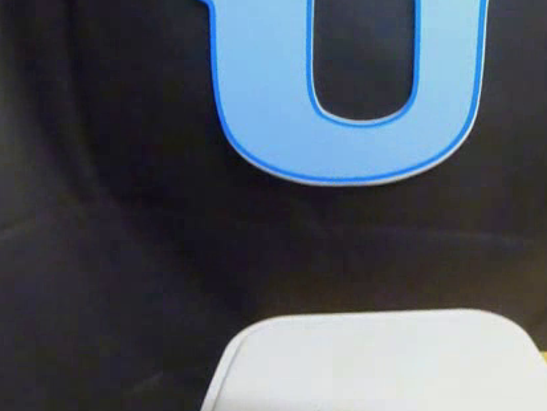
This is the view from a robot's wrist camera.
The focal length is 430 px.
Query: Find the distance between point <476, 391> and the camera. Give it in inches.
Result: 7.9 in
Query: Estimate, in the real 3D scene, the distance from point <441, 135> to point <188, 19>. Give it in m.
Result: 0.314 m
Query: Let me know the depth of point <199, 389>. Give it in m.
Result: 0.764 m
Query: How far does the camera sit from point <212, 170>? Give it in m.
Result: 0.513 m
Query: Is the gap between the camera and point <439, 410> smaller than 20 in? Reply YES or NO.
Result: YES
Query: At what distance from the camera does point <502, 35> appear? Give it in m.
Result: 0.344 m
